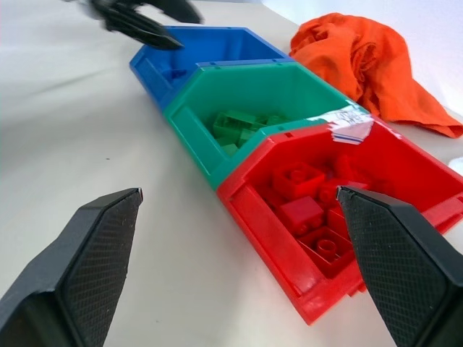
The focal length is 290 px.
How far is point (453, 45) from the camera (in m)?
0.55
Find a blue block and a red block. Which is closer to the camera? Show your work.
Blue block: at (150, 66), depth ≈ 34.4 cm
Red block: at (301, 215), depth ≈ 21.0 cm
Comparison: 21.0 < 34.4
Answer: red block
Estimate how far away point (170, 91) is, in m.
0.30
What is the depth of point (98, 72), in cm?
41.3
